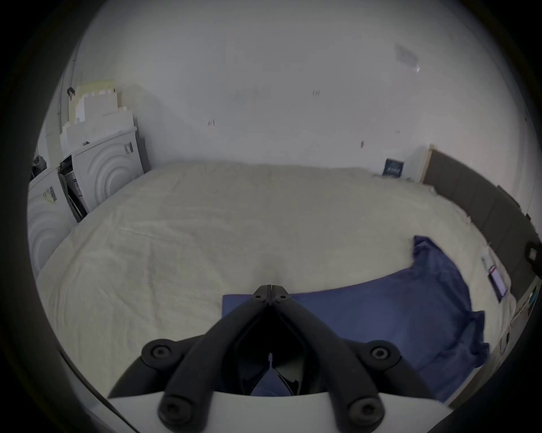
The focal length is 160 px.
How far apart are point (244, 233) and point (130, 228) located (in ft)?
1.298

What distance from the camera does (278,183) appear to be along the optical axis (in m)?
0.570

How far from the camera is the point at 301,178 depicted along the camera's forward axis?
602 millimetres

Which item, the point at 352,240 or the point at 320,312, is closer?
the point at 320,312

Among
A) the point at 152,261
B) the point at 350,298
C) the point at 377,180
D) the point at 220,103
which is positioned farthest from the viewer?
the point at 220,103

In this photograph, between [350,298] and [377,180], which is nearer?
[350,298]

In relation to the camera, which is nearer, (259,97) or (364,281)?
(364,281)

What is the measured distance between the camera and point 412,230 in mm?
346

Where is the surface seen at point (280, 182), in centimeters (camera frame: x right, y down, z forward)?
(3.1, -12.5, 57.4)

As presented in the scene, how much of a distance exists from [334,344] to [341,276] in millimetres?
254

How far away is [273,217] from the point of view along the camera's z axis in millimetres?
411

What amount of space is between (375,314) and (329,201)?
0.339 metres

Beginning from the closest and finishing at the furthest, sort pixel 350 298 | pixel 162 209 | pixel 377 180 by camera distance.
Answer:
pixel 350 298, pixel 162 209, pixel 377 180

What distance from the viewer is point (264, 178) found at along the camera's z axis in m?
0.605

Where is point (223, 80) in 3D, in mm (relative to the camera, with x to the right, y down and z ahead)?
(-283, -798, 682)

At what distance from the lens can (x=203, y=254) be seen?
0.319 metres

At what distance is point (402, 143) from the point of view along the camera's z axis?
30.50 inches

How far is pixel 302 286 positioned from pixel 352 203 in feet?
1.055

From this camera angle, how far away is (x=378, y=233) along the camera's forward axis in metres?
0.349

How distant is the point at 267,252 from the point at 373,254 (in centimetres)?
23.6

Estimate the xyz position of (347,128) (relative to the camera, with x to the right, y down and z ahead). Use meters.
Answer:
(0.459, -0.537, 0.802)

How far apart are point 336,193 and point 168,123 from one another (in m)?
1.149

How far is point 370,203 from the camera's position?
1.490ft
